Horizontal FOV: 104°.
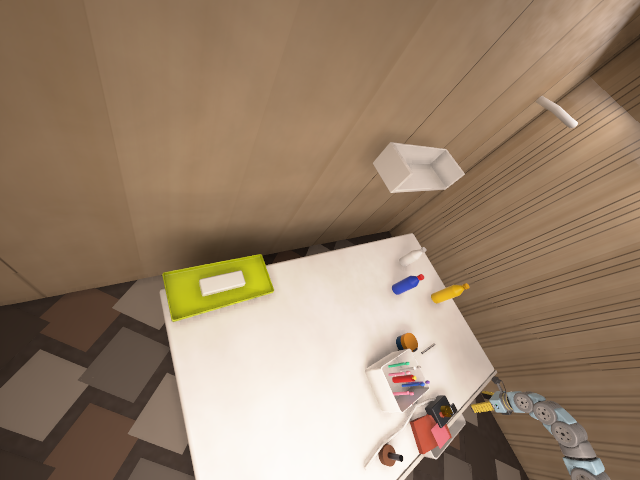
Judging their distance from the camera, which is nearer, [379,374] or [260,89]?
[260,89]

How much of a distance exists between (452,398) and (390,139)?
1.45 metres

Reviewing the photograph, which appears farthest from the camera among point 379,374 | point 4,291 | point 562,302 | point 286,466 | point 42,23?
point 562,302

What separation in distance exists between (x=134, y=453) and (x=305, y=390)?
101.2 centimetres

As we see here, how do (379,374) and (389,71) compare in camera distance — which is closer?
(389,71)

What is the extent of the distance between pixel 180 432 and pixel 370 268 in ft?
4.61

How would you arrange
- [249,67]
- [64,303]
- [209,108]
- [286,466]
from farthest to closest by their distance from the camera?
[64,303]
[286,466]
[209,108]
[249,67]

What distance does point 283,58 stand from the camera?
2.516 feet

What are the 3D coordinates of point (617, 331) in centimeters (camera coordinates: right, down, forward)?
(201.0, 61.8, 168.4)

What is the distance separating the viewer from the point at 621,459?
175.8cm

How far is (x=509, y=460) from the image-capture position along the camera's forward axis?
225.1cm

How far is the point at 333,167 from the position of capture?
1.40 metres

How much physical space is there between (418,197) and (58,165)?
7.993 feet

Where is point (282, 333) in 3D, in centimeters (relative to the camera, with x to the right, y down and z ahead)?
(-16.7, 41.7, 111.0)

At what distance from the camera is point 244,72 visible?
757 mm

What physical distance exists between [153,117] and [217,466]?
1125 mm

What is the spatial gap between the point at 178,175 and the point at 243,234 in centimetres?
70.1

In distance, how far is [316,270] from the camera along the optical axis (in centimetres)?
136.1

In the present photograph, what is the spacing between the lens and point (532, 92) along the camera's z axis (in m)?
1.54

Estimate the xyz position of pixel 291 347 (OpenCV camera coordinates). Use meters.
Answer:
(-0.126, 0.474, 1.098)

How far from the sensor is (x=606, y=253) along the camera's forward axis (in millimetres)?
1672

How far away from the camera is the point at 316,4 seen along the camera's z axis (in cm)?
67.6

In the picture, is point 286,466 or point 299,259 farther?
point 299,259
